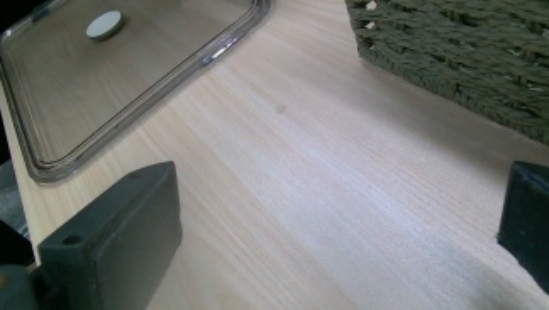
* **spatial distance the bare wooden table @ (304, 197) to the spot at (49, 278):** 11.3 centimeters.
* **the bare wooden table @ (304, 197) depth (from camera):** 16.3 centimeters.
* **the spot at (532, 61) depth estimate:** 11.4 centimeters.
